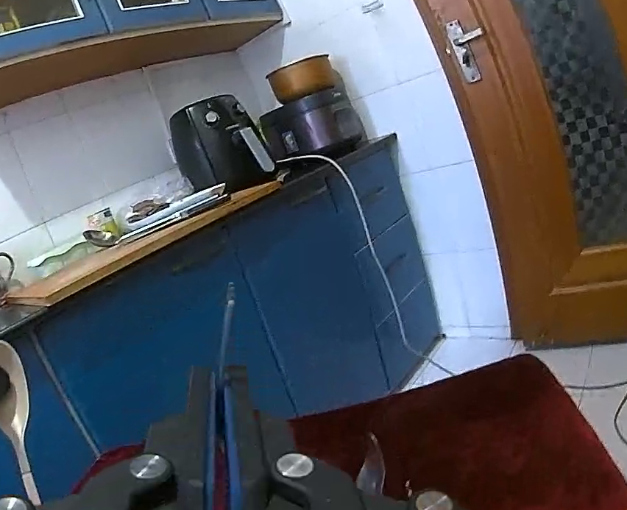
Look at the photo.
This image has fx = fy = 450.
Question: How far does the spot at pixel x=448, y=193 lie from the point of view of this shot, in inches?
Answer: 57.8 in

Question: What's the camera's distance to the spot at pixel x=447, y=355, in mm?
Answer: 1592 mm

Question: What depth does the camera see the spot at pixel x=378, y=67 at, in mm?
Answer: 1416 mm

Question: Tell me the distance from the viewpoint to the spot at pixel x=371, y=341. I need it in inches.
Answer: 52.8 in

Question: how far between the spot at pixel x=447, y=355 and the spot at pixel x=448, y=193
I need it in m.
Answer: 0.576 m

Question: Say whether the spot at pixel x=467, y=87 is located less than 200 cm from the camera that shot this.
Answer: yep

